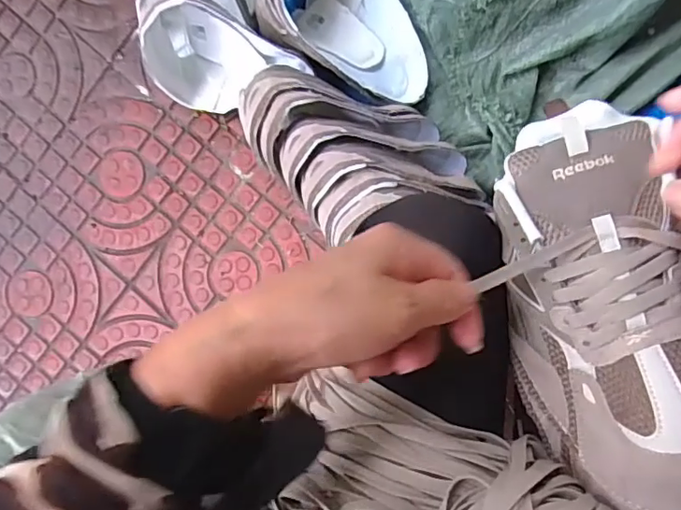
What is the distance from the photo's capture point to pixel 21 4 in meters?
0.95

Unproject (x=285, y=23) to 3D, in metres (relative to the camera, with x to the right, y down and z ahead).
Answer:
(-0.062, -0.288, 0.725)

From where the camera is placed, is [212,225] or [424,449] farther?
[212,225]

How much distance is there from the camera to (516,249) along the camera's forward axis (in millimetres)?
313

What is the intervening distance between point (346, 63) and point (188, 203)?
0.33m

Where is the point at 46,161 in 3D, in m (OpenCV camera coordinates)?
(-0.460, -0.145, 0.960)

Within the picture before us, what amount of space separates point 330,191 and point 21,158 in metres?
0.57

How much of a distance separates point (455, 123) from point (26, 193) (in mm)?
696

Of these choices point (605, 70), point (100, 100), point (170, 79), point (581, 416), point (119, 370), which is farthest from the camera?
point (100, 100)

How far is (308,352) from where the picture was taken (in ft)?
0.77

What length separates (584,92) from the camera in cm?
72.7

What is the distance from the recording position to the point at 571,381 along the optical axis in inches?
11.53

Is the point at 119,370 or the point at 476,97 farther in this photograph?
the point at 476,97

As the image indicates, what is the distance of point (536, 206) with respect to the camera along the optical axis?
0.988 ft

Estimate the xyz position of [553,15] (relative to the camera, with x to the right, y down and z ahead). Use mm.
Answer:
(285, -317, 715)

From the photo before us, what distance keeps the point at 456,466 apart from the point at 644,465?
9.9cm

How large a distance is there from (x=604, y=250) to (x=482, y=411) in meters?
0.20

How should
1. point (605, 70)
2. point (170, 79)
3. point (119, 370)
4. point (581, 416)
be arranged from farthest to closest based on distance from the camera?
1. point (170, 79)
2. point (605, 70)
3. point (581, 416)
4. point (119, 370)

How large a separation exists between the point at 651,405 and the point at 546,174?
0.448 ft

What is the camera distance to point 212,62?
85.5 cm

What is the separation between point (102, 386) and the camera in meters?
0.22

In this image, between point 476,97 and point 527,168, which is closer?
point 527,168

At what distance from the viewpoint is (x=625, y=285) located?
27.4 cm
